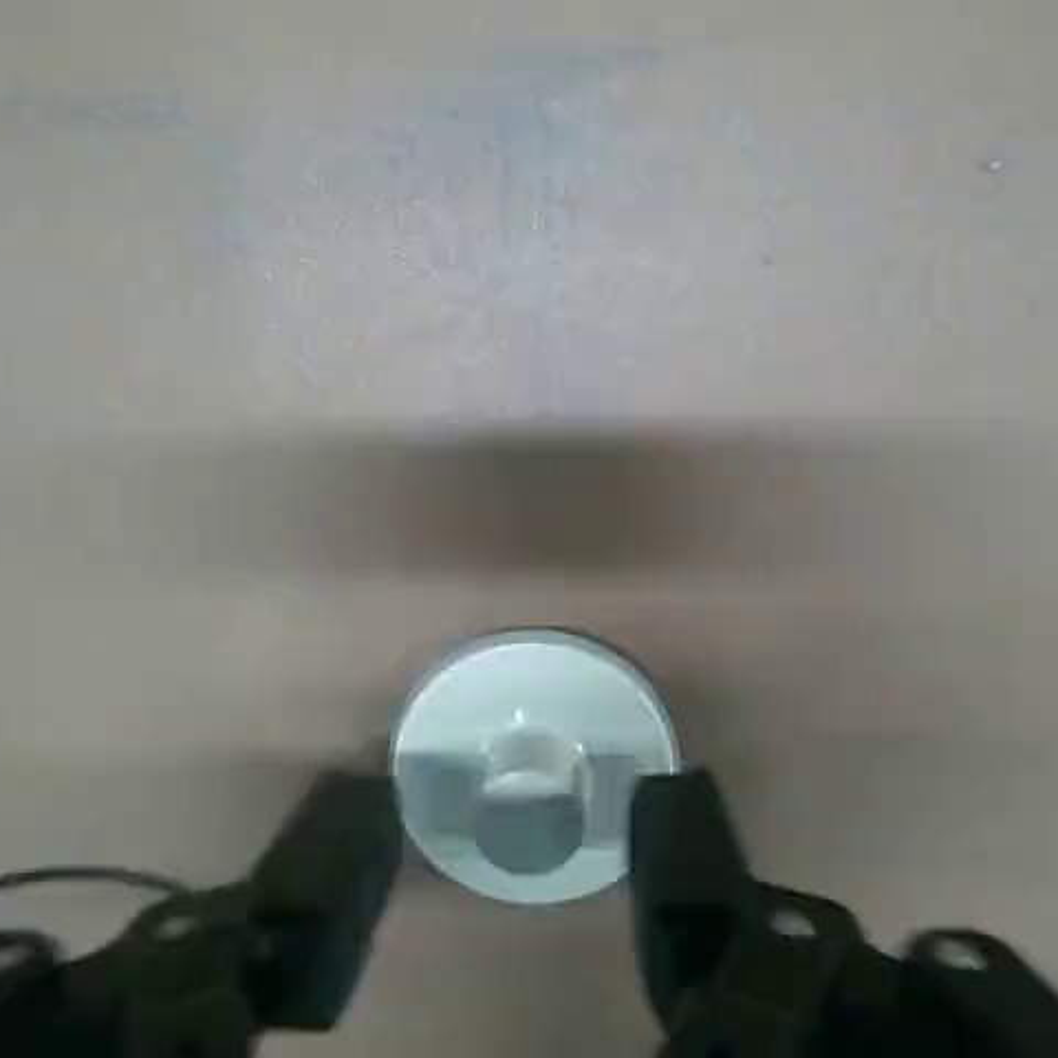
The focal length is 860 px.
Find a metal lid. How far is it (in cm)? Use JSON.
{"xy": [532, 765], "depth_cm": 17.3}
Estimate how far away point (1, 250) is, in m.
0.17
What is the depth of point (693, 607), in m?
0.18
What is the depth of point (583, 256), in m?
0.17
